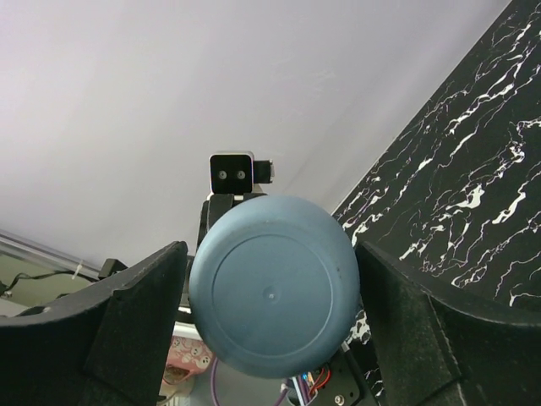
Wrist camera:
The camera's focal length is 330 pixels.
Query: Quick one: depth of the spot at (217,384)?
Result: 0.75 m
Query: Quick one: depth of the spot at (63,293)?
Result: 0.74 m
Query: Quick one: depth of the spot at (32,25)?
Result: 0.51 m
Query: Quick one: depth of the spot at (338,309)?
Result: 0.11 m
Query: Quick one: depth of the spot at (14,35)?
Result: 0.51 m
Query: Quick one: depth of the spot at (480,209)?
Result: 0.46 m
